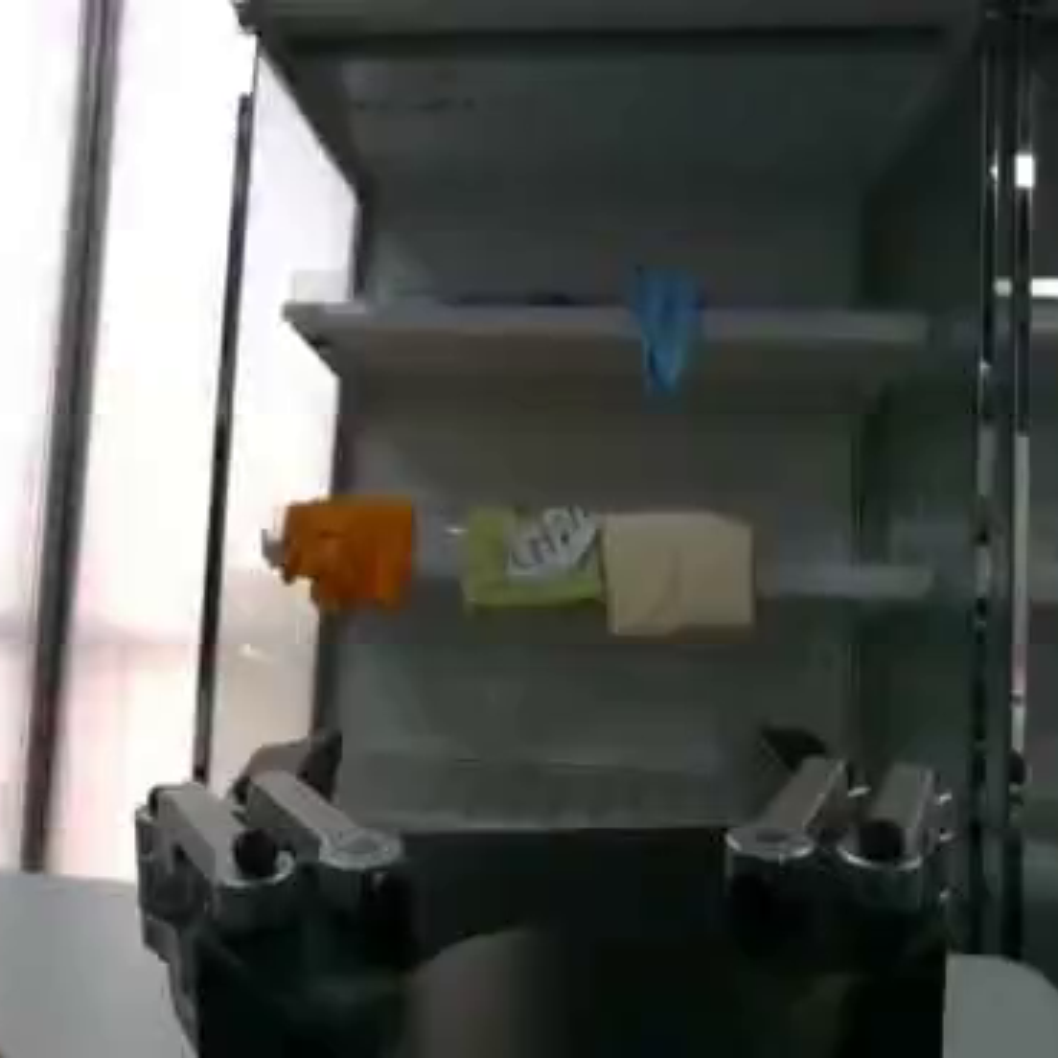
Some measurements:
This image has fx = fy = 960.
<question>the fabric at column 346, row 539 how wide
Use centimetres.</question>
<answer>Maybe 18.3 centimetres.</answer>
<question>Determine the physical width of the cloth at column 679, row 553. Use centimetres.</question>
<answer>It measures about 18.7 centimetres.</answer>
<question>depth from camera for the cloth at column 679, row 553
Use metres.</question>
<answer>Its depth is about 1.253 metres.</answer>
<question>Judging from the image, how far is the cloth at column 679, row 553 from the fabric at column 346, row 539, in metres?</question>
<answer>Best guess: 0.446 metres.</answer>
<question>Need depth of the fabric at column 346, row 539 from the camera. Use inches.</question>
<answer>Its depth is about 50.8 inches.</answer>
